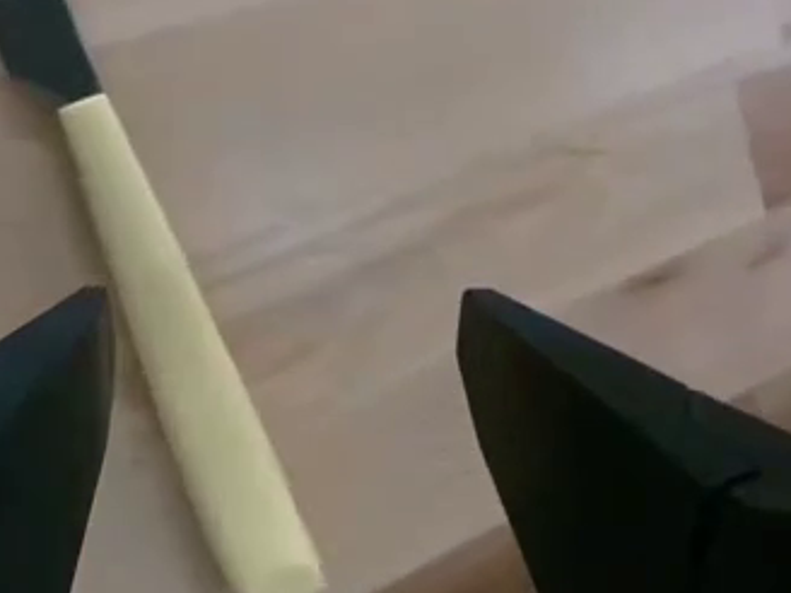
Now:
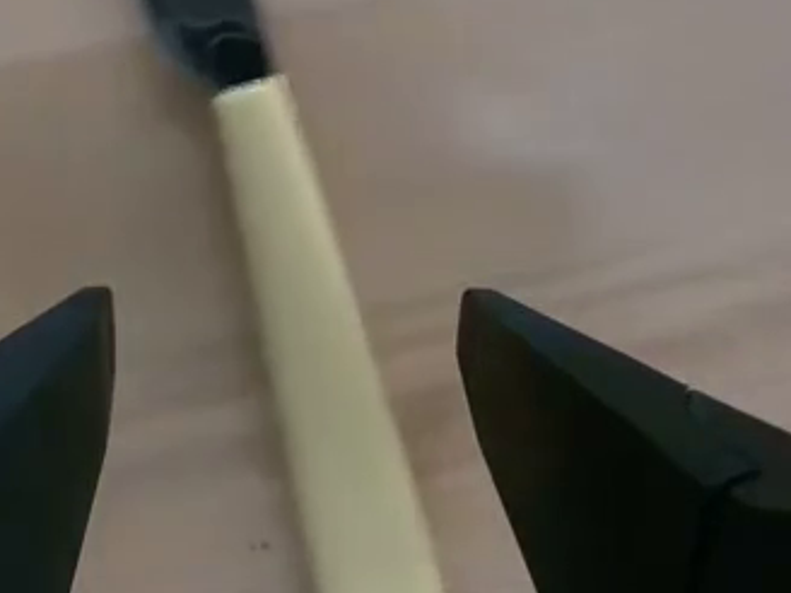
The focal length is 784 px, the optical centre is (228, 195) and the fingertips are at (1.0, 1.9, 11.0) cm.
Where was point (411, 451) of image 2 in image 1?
[245, 382]
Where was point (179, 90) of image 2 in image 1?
[27, 106]
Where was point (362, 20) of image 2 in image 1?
[157, 48]
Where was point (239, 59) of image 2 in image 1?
[72, 81]
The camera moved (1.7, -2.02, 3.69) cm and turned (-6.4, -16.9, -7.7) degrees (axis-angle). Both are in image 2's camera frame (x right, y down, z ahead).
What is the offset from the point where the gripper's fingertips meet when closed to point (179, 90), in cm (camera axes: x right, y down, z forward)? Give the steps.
In image 1: (27, 106)
Lens distortion: small
Without the rotation = (27, 106) rotated by (6.4, 16.9, 7.7) degrees = (280, 9)
Disparity in x = 280 − 179 = 101 px
Pixels from centre = 280 − 228 = 52 px
Depth = (focal length × move right − pixels from centre × move ahead) ÷ disparity = (784 × 1.7 − 52 × 3.69) ÷ 101 = (1332.8 − 191.88) ÷ 101 = 1140.92 ÷ 101 = 11.3 cm
Right of the camera = (x − centre x) × depth ÷ focal length = (179 − 228) × 11.3 ÷ 784 = -0.7 cm
Down from the camera = (y − centre y) × depth ÷ focal length = (90 − 195) × 11.3 ÷ 784 = -1.5 cm
Offset = (right, down, depth) − fingertips = (-0.7, -1.5, 11.3) − (1.0, 1.9, 11.0) = (-1.7, -3.4, 0.3) cm
Would the fingertips close on that exact spot? no
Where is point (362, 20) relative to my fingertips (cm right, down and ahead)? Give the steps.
In image 1: (157, 48)
Lens distortion: small
Without the rotation = (157, 48) rotated by (6.4, 16.9, 7.7) degrees = (419, -42)
Disparity in y = -42 − 20 = -62 px
Pixels from centre = -42 − 195 = -237 px
Depth = (focal length × move down − pixels from centre × move ahead) ÷ disparity = (784 × (-2.02) − (-237) × 3.69) ÷ (-62) = (-1583.68 − (-874.53)) ÷ (-62) = -709.15 ÷ (-62) = 11.4 cm
Right of the camera = (x − centre x) × depth ÷ focal length = (362 − 228) × 11.4 ÷ 784 = 1.9 cm
Down from the camera = (y − centre y) × depth ÷ focal length = (20 − 195) × 11.4 ÷ 784 = -2.5 cm
Offset = (right, down, depth) − fingertips = (1.9, -2.5, 11.4) − (1.0, 1.9, 11.0) = (0.9, -4.4, 0.4) cm
Would the fingertips close on that exact spot? no
